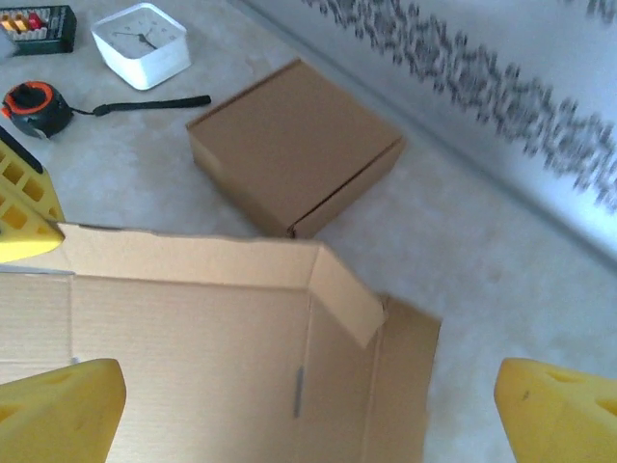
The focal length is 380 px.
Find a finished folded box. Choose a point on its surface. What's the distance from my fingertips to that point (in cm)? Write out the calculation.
Where the fingertips would meet: pixel (311, 379), depth ~ 9.3 cm
Finished folded box: pixel (289, 153), depth ~ 35.4 cm
Forward = object depth - fingertip depth = 35.4 - 9.3 = 26.1 cm
Right of the fingertips ~ -1.8 cm
Down from the fingertips ~ -11.1 cm
Total distance = sqrt(forward**2 + right**2 + down**2) = sqrt(26.1**2 + (-1.8)**2 + (-11.1)**2) = 28.4 cm
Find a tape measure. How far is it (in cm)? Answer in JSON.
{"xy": [37, 104], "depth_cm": 38.2}
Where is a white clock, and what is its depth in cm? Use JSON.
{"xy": [143, 40], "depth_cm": 43.7}
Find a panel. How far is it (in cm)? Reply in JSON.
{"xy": [183, 358], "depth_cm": 24.4}
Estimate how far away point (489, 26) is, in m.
0.346
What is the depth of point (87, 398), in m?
0.079
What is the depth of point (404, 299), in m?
0.350
